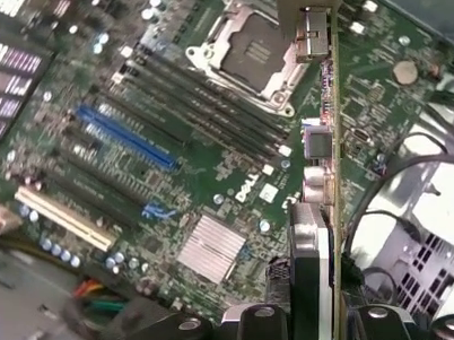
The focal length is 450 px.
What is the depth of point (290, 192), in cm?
37.3
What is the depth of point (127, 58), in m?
0.366
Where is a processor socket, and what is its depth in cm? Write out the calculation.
Pixel: (245, 55)
Edge pixels: (212, 28), (300, 78)
Apparent size = √((300 − 212)² + (78 − 28)²) = 101 px
Actual size ≈ 8.4 cm
Depth = focal length × actual size ÷ apparent size = 450 × 8.4 ÷ 101 = 37.4 cm
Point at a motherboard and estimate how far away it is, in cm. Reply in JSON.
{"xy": [148, 165], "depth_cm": 37.0}
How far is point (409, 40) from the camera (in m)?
0.375
